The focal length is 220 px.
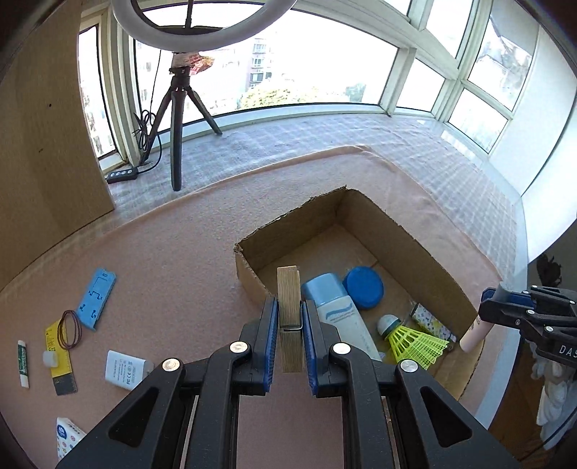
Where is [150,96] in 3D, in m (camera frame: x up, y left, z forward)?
(0.281, 0.263, 0.285)

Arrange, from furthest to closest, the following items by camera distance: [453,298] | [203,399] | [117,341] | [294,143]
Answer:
[294,143] → [453,298] → [117,341] → [203,399]

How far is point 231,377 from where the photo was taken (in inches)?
2.56

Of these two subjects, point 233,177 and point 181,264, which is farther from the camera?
point 233,177

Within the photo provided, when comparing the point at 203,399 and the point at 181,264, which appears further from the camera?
the point at 181,264

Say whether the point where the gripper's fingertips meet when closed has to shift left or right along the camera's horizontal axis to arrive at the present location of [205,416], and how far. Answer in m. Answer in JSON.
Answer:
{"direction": "left", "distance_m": 0.024}

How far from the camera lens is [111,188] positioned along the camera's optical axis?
0.296 meters

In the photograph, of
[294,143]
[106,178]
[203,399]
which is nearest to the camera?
[203,399]

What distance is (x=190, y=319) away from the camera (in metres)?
0.206

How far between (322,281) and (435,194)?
0.407m

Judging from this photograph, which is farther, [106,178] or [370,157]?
[370,157]

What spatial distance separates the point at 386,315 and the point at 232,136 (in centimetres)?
43.4

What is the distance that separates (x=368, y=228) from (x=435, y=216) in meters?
0.216

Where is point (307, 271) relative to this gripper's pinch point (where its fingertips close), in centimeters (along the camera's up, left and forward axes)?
(0.5, -2.0, 12.4)

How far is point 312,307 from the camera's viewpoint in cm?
11.4

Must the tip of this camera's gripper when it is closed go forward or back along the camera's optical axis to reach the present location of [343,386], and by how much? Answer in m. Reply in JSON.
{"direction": "back", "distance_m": 0.065}

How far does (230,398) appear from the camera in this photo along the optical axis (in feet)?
0.183

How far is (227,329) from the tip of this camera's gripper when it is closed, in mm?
111

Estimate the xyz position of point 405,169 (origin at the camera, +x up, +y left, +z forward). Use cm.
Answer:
(18.6, -28.4, 46.6)

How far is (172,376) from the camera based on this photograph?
6.1 centimetres

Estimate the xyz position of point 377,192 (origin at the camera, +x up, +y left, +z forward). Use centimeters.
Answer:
(9.7, -16.0, 37.6)

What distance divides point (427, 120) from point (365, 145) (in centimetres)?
89.6

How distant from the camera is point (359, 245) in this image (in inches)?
11.35

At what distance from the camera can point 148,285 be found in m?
0.217

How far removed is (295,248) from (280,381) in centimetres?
15.3

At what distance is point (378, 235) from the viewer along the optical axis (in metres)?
0.265

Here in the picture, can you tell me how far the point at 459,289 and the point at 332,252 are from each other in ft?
0.554
